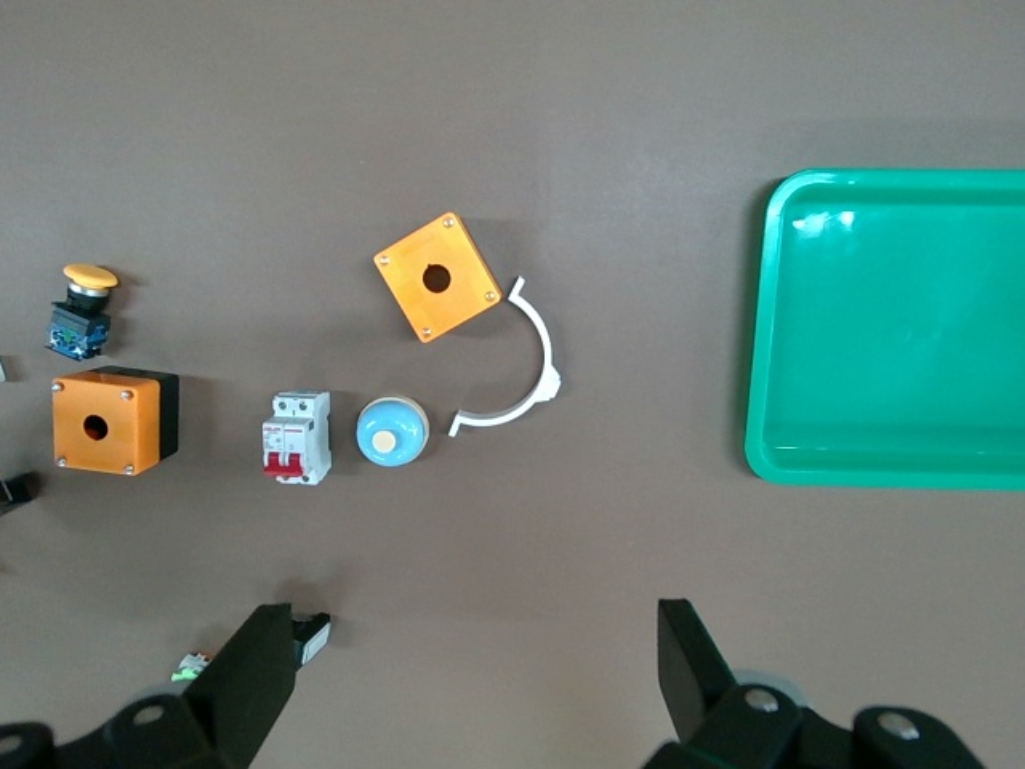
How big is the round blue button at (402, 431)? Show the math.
Real size ≈ 6.1 cm
Edge pixels: (357, 431), (428, 431)
Apparent size = 428 - 357 = 71 px
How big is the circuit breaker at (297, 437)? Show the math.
Real size ≈ 7.8 cm
Edge pixels: (297, 391), (297, 483)
Apparent size = 483 - 391 = 92 px
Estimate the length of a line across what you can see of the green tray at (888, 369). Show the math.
Real size ≈ 26.5 cm
Edge pixels: (884, 170), (884, 486)
Apparent size = 486 - 170 = 316 px
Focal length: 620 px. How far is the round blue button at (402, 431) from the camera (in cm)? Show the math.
Depth = focal length × real size / apparent size = 620 × 6.1 / 71 = 53.3 cm
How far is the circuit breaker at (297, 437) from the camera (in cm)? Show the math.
Depth = focal length × real size / apparent size = 620 × 7.8 / 92 = 52.6 cm
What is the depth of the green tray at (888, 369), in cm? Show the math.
Depth = focal length × real size / apparent size = 620 × 26.5 / 316 = 52.0 cm
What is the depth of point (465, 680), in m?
0.62
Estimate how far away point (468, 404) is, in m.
0.56
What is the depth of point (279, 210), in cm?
53.5
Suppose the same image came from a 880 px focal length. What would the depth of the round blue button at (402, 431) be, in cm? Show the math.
Depth = focal length × real size / apparent size = 880 × 6.1 / 71 = 75.6 cm
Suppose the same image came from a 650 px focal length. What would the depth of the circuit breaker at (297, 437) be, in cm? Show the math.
Depth = focal length × real size / apparent size = 650 × 7.8 / 92 = 55.1 cm
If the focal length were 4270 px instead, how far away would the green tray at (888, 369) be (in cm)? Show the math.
Depth = focal length × real size / apparent size = 4270 × 26.5 / 316 = 358.1 cm
